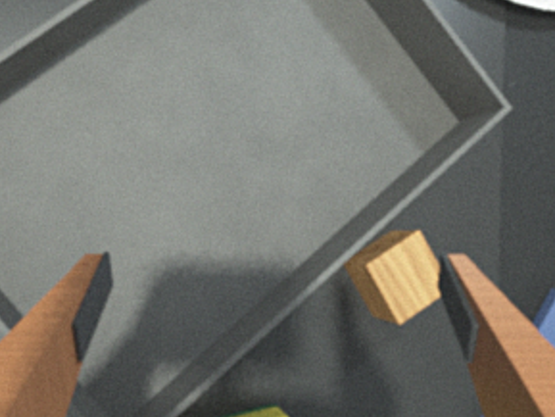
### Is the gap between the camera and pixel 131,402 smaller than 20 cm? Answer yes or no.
No

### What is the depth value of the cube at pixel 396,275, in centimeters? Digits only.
36.9

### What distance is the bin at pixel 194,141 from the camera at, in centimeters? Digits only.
37.9

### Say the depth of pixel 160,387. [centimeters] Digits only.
36.9

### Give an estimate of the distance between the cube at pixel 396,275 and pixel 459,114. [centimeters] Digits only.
12.1

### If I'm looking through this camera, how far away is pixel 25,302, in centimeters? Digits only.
35.2

